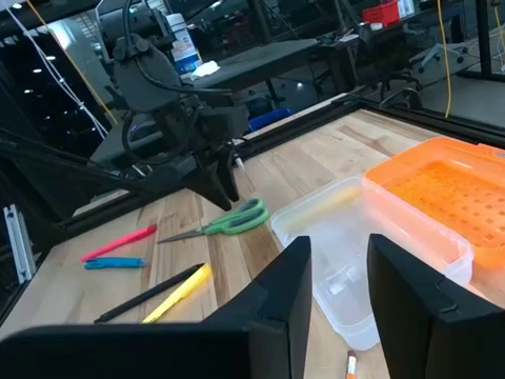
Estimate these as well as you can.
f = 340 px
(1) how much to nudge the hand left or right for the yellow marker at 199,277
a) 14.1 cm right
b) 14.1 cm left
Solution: b
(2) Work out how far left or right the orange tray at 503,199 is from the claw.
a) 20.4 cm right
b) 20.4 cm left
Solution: a
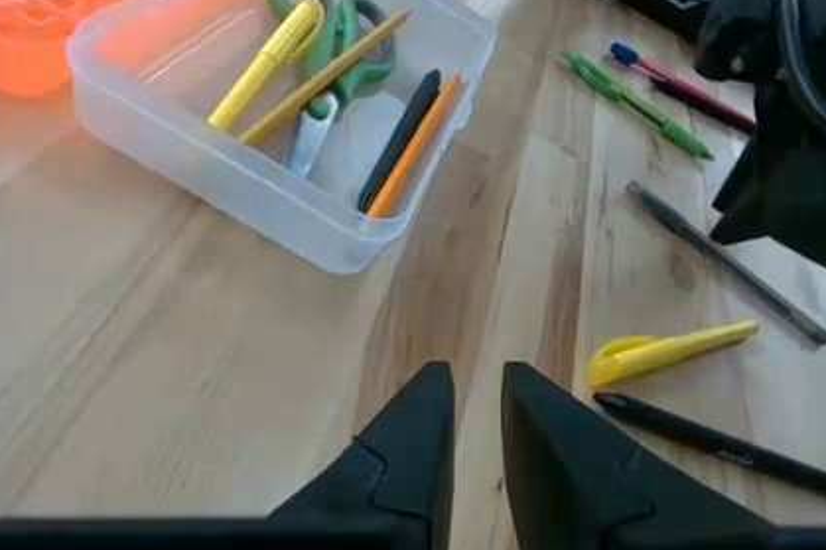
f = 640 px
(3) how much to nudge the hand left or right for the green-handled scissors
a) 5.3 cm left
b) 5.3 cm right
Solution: a
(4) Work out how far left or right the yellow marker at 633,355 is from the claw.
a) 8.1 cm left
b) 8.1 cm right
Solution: b
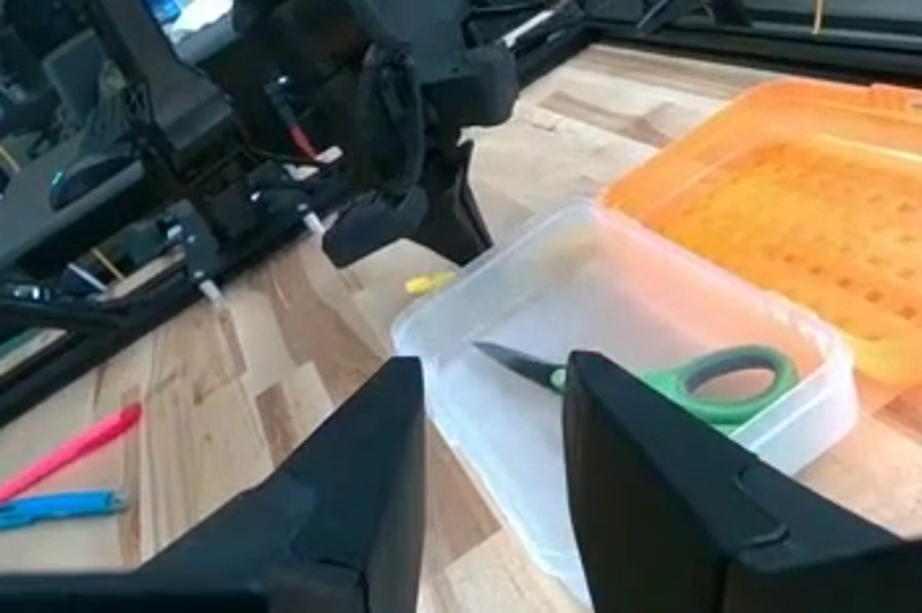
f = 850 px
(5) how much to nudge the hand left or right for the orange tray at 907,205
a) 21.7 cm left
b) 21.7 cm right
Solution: b
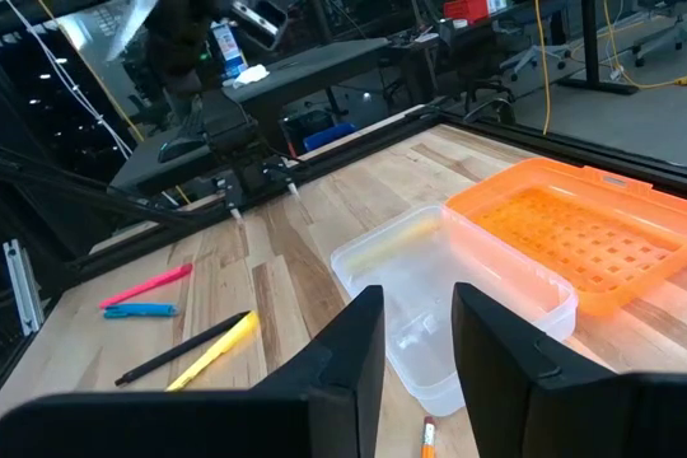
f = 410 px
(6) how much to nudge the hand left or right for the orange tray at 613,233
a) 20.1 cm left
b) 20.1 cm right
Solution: b
